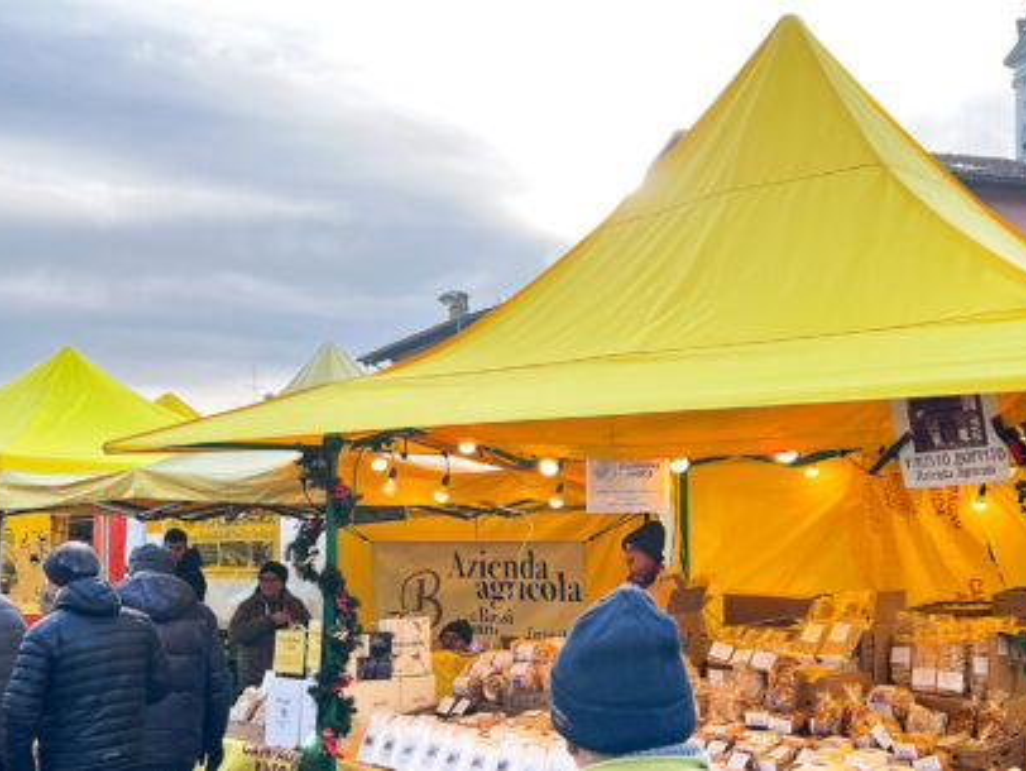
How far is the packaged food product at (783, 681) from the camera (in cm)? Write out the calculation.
Edge pixels: (786, 657), (781, 712)
Actual size ≈ 23.4 cm
Apparent size = √((786 - 781)² + (712 - 657)²) = 55 px
Focal length ≈ 1190 px
Depth = focal length · actual size / apparent size = 1190 · 23.4 / 55 = 506.3 cm
